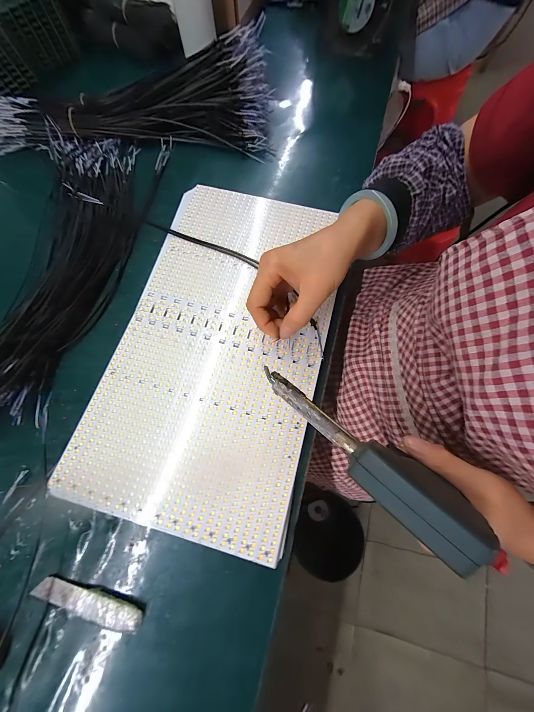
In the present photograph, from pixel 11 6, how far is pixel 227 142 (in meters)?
0.43

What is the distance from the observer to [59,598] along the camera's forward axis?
9.10 inches

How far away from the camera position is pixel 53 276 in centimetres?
30.9

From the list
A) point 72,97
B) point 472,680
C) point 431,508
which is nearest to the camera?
point 431,508

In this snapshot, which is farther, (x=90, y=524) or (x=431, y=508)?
(x=90, y=524)

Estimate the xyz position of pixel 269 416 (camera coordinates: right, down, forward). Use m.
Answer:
(0.003, 0.065, 0.266)

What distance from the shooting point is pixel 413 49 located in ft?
2.69

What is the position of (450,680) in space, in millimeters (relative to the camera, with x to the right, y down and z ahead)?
(592, 1049, 797)

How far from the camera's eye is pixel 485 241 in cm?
17.7

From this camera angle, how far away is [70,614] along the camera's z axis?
226mm

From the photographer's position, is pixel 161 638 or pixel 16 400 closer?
pixel 161 638

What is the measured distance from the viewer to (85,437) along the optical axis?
0.26 metres

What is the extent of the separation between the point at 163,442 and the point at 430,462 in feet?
0.80

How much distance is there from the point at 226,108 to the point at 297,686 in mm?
1337

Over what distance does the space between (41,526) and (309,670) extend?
3.094 ft

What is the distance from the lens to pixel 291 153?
411mm

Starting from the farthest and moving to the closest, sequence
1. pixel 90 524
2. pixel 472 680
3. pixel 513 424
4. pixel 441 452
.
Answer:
1. pixel 472 680
2. pixel 90 524
3. pixel 441 452
4. pixel 513 424

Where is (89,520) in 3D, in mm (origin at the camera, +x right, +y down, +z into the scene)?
(-181, 168, 252)

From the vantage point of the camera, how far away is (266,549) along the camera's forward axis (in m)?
0.23

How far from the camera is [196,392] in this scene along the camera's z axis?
0.896 ft

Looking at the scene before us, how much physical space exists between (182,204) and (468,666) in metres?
1.52

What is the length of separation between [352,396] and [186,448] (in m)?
0.22

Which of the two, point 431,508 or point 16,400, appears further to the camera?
point 16,400
